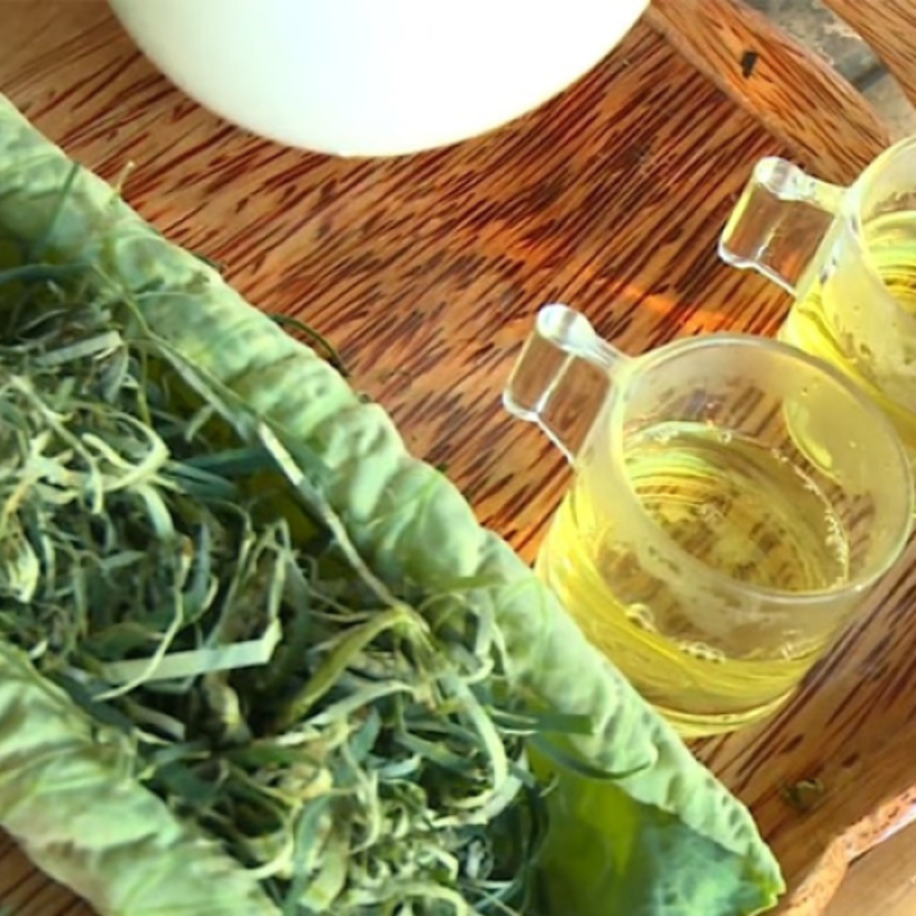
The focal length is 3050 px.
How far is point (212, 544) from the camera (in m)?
0.437
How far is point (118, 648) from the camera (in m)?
0.426
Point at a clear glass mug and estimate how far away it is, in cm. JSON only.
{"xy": [712, 510], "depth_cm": 51.2}
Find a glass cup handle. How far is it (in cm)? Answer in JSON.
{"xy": [562, 377], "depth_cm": 50.3}
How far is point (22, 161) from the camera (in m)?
0.472
